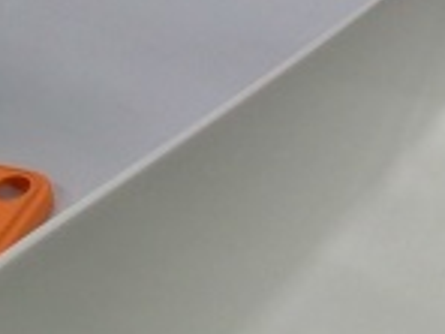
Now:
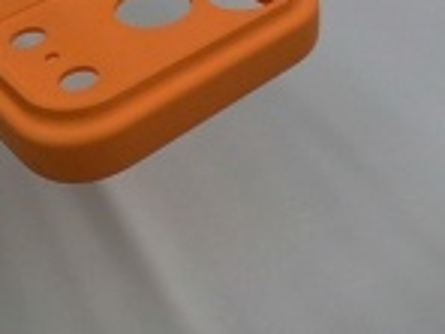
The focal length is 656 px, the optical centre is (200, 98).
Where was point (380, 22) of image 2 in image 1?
[104, 63]
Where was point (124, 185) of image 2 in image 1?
out of view
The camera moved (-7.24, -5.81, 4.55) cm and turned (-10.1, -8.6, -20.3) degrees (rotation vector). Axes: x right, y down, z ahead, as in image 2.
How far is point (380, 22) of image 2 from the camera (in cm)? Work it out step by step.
Same point in image 1: (104, 63)
Lens distortion: small
Corrected for the turn = (104, 63) rotated by (10.1, 8.6, 20.3) degrees = (239, -67)
Disparity in x = 239 - 380 = -141 px
Pixels from centre = 239 - 200 = 39 px
Depth = (focal length · move right - pixels from centre · move ahead) / disparity = (656 · (-7.24) - 39 · 4.55) / (-141) = (-4749.44 - 177.45) / (-141) = -4926.89 / (-141) = 34.9 cm
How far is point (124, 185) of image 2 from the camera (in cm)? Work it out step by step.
Same point in image 1: out of view, so can't triangulate
Depth by eye ≈ 24.8 cm
